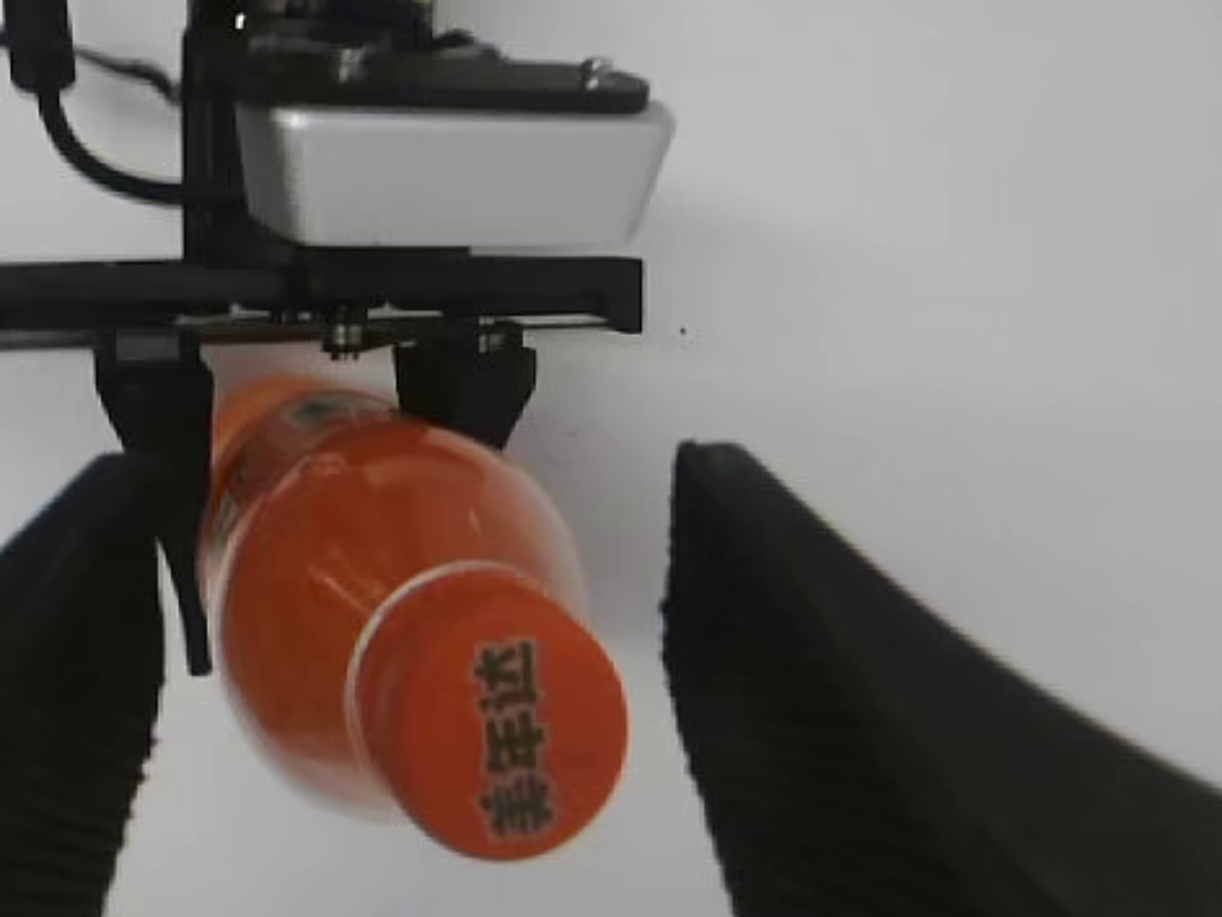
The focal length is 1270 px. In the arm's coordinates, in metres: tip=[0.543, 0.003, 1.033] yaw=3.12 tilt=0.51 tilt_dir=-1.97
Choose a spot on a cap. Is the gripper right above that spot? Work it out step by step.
Cap: pixel (495, 713)
Where the gripper would land: (309, 462)
Gap right in the image ≈ 0.012 m
Gap up in the image ≈ -0.022 m
Image right, in the arm's axes = (cos(yaw), sin(yaw)) = (cos(3.12), sin(3.12)) = (-1.000, 0.022)
Image up, in the arm's axes = (-sin(yaw), cos(yaw)) = (-0.022, -1.000)
Move = gap right * image right + gap up * image up = 0.012 * (-1.000, 0.022) + (-0.022) * (-0.022, -1.000) = (-0.012, 0.022) m
Goal = tip + move = (0.543, 0.003) + (-0.012, 0.022) = (0.531, 0.025) m
Distance to move = sqrt((-0.012)^2 + 0.022^2) = 0.025 m
Lined up (within 0.02 m)? 0.025 >= 0.02, so no
